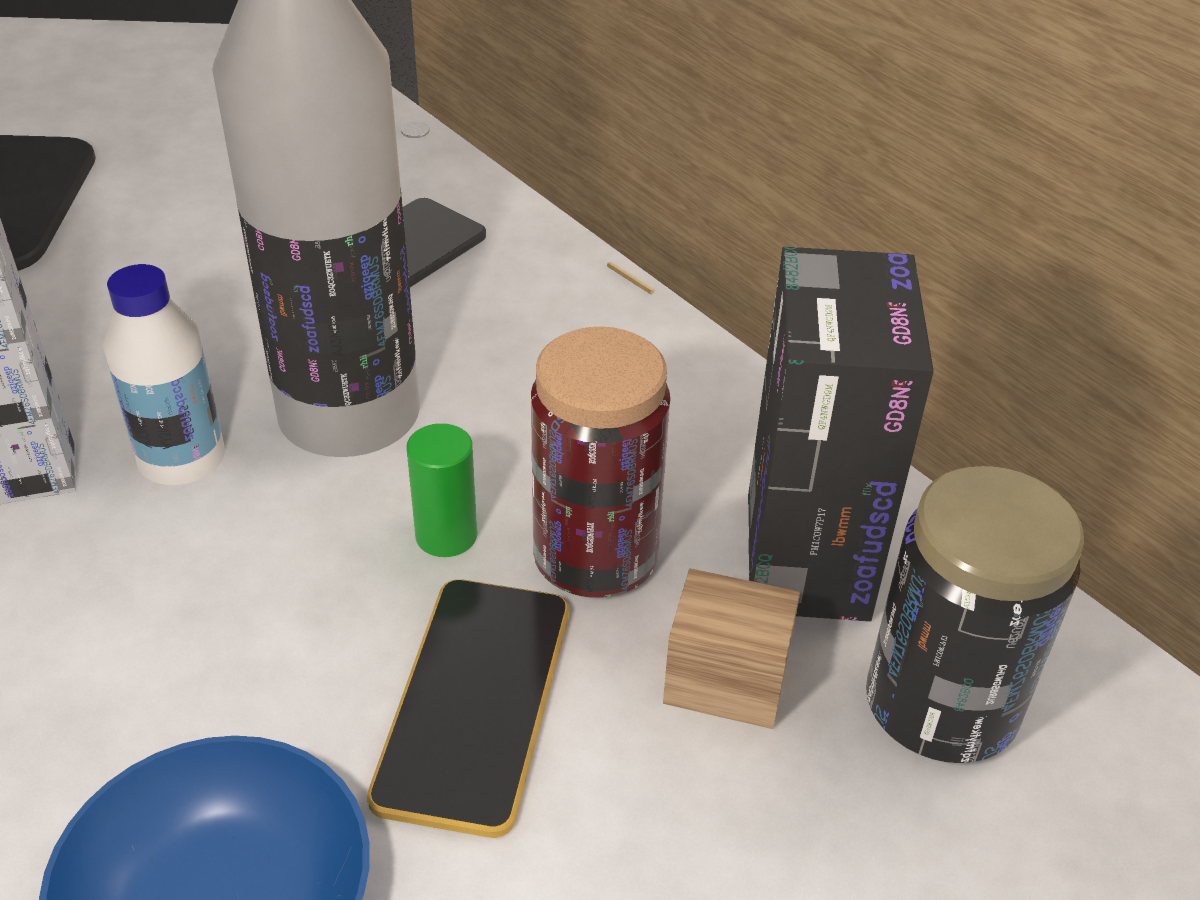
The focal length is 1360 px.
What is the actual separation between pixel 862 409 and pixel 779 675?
0.13 metres

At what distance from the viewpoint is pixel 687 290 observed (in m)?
1.43

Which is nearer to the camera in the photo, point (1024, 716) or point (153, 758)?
point (153, 758)

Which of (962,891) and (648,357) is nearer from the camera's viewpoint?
(962,891)

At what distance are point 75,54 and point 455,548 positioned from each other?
68.6 centimetres

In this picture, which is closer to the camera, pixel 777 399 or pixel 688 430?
pixel 777 399

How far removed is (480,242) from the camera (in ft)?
3.21

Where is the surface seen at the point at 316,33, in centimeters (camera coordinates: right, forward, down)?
(-13.5, 64.9, -19.9)

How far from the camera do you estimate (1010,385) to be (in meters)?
1.12

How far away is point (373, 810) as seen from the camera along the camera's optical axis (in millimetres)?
633

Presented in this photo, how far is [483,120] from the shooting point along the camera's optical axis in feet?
5.31

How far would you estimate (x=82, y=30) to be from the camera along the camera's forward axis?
120.4cm

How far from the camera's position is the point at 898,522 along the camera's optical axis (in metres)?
0.79

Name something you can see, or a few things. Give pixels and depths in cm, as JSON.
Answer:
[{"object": "cylinder", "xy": [442, 489], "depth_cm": 71.9}, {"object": "phone", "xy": [471, 710], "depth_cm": 67.2}]

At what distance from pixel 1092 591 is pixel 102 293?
2.687 ft

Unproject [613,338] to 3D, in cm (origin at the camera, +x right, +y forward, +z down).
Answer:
(0.7, 67.9, -5.6)

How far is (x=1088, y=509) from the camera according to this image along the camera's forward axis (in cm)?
111.3

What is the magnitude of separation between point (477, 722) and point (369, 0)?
8.598ft
